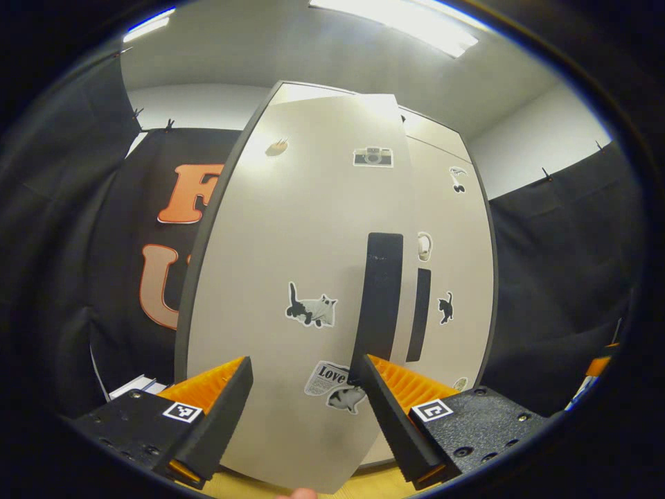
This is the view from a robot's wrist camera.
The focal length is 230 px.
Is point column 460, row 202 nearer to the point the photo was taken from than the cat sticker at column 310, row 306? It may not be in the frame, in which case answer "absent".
No.
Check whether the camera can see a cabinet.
Yes.
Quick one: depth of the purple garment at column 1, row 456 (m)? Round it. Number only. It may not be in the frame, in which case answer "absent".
absent
